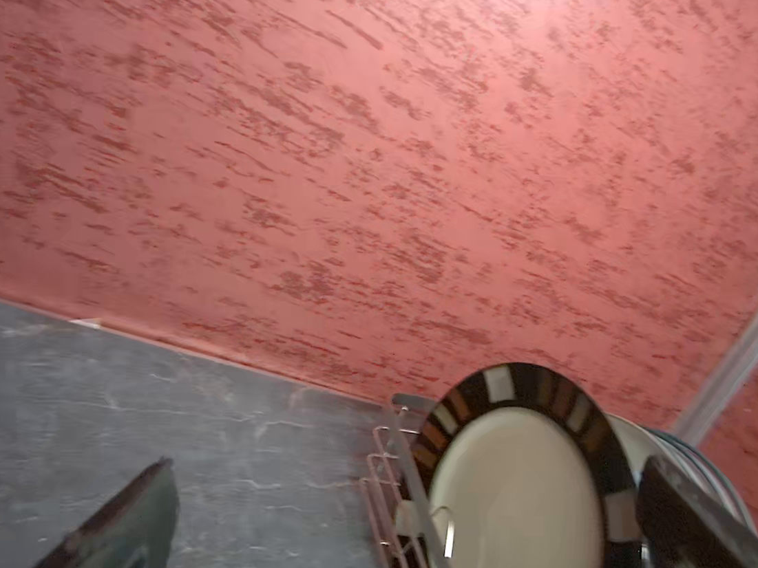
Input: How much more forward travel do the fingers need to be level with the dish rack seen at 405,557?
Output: Still 17.1 centimetres.
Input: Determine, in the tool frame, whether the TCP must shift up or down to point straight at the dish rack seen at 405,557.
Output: The gripper should go down.
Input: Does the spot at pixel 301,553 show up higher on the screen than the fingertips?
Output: No.
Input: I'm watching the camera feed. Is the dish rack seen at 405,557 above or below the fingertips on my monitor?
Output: In the picture, the dish rack seen at 405,557 is below the fingertips.
